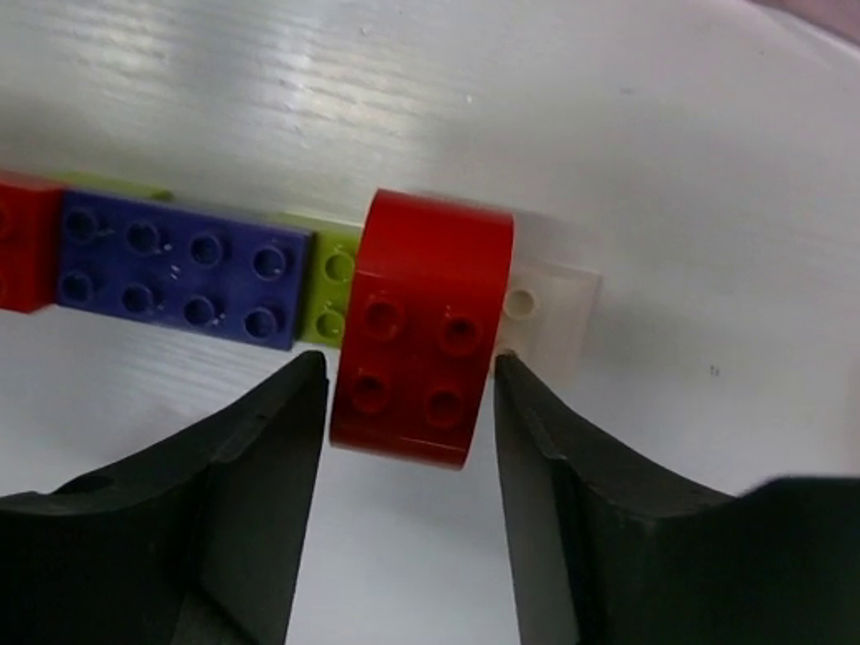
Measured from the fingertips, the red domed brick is 0.7 inches away.
